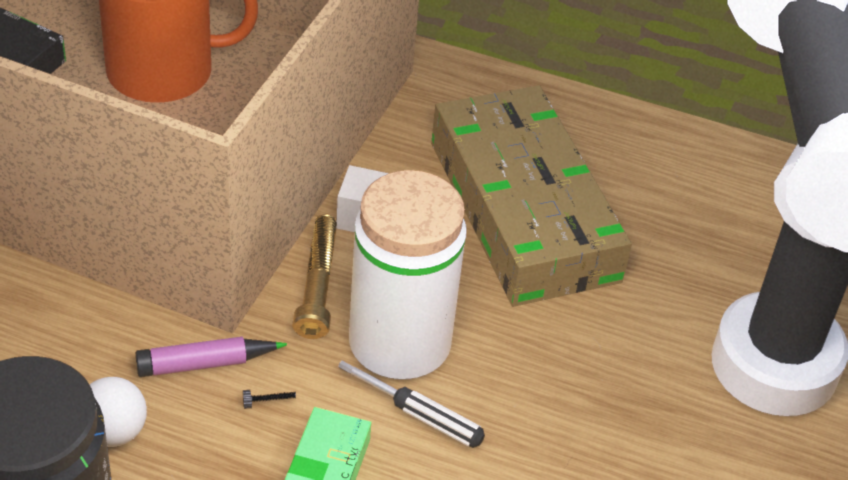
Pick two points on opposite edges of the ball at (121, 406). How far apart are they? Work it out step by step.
Real size ≈ 3.9 cm
Endpoints: (113, 377), (130, 439)
Apparent size = sqrt((130 - 113)^2 + (439 - 377)^2) = 64 px
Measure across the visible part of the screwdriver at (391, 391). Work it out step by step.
Real size ≈ 10.8 cm
Endpoints: (339, 363), (482, 441)
Apparent size = sqrt((482 - 339)^2 + (441 - 363)^2) = 163 px
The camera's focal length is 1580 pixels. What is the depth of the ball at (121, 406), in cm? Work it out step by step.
Distance from the camera = focal length * real size / apparent size = 1580 * 3.9 / 64 = 96.3 cm
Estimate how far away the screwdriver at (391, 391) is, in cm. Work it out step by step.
Distance from the camera = focal length * real size / apparent size = 1580 * 10.8 / 163 = 104.7 cm
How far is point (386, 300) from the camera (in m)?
0.972
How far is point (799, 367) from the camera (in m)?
1.018
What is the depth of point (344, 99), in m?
1.103
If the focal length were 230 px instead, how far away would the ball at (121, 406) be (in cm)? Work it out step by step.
Distance from the camera = focal length * real size / apparent size = 230 * 3.9 / 64 = 14.0 cm
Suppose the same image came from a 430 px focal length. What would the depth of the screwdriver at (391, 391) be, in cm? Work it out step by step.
Distance from the camera = focal length * real size / apparent size = 430 * 10.8 / 163 = 28.5 cm
